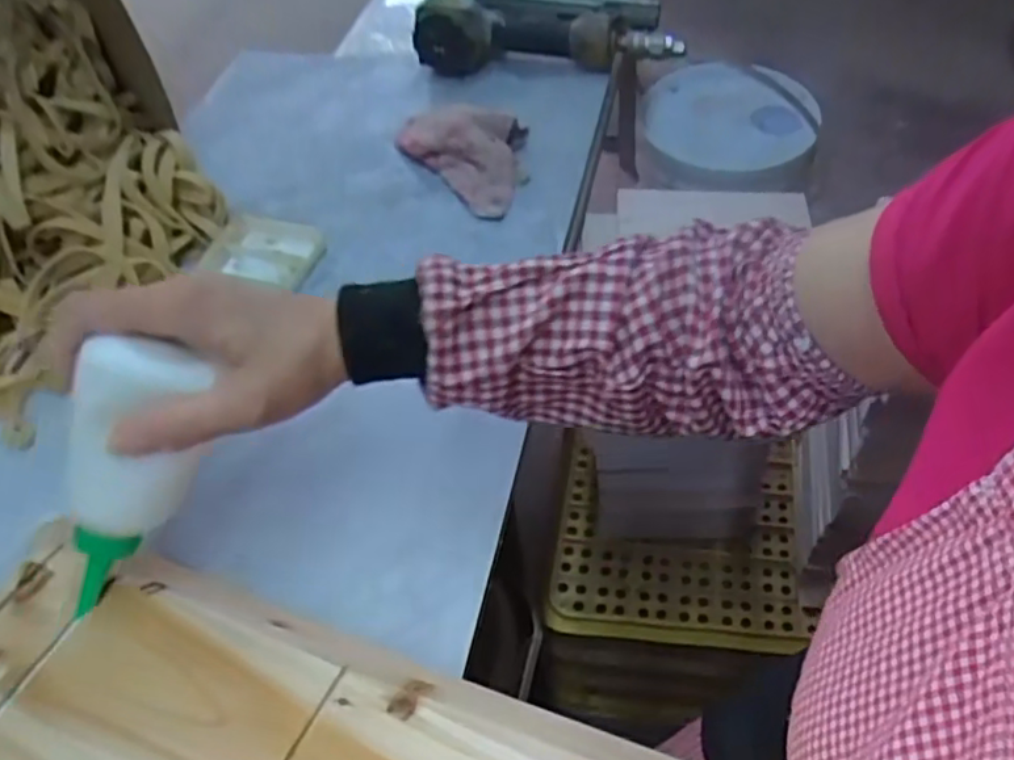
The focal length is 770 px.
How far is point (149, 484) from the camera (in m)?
0.361
